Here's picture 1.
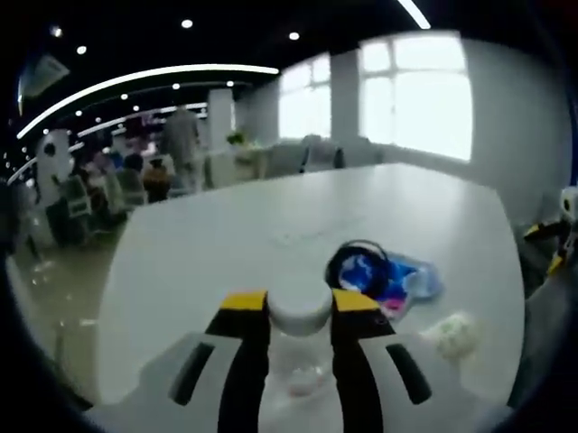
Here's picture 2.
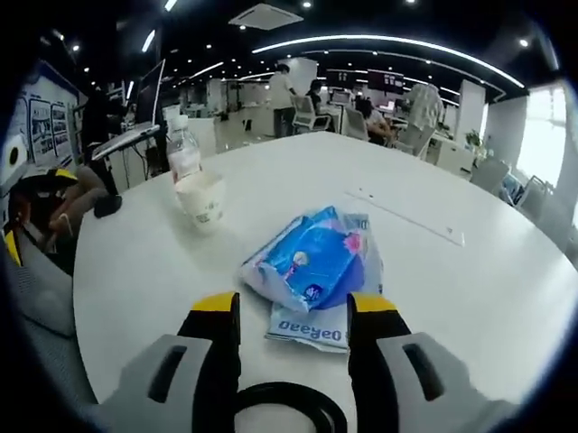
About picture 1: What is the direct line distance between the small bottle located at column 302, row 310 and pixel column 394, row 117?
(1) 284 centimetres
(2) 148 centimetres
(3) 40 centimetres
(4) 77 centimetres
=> 1
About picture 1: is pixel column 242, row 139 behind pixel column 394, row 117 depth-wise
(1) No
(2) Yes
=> 2
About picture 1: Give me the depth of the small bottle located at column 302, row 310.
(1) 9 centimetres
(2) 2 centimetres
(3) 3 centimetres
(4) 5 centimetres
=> 1
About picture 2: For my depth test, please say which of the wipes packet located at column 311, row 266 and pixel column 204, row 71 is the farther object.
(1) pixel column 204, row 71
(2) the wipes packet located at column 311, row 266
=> 1
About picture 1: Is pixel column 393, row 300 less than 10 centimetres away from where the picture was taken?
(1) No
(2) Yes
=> 1
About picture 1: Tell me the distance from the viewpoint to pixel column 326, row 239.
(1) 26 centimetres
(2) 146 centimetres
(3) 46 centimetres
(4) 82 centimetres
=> 3
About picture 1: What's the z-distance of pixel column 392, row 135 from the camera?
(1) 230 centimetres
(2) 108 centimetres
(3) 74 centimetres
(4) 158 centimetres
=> 1
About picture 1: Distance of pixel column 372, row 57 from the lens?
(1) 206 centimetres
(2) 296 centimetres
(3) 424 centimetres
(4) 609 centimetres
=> 1
